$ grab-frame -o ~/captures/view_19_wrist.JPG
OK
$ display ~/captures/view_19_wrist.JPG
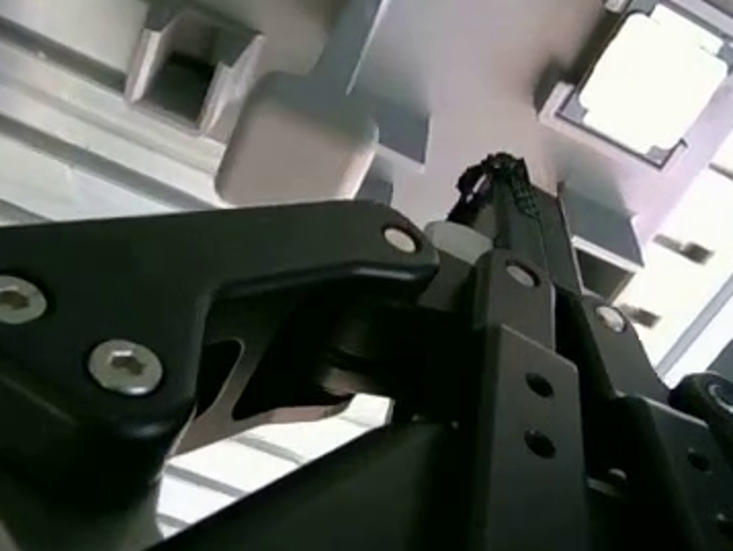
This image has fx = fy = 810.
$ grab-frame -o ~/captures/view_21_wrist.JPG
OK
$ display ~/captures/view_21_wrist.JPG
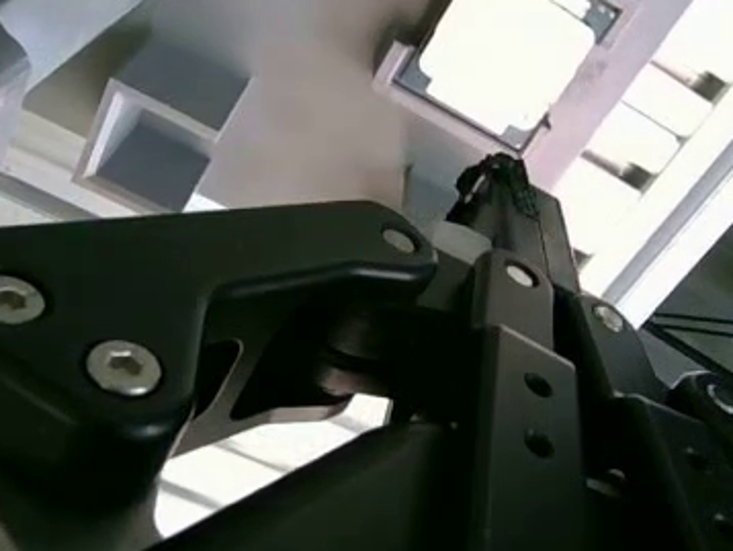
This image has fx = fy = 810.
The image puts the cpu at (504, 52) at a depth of 0.240 metres.
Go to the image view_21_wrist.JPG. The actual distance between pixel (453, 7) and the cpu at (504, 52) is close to 0.020 metres.
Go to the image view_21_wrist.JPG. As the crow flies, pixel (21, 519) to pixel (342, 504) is 0.028 metres.
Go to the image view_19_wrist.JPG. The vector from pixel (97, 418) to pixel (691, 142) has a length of 0.287 metres.
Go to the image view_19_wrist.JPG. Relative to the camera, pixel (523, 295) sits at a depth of 0.118 metres.
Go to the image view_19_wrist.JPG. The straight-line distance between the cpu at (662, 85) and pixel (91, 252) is 0.244 metres.
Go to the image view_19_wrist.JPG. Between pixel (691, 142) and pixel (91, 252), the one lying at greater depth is pixel (691, 142).
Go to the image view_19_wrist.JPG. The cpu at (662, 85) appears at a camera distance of 0.282 metres.
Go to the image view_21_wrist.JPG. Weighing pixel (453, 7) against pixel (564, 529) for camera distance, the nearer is pixel (564, 529).
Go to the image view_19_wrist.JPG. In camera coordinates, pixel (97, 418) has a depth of 0.073 metres.
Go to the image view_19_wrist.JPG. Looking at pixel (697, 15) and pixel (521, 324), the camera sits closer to pixel (521, 324).
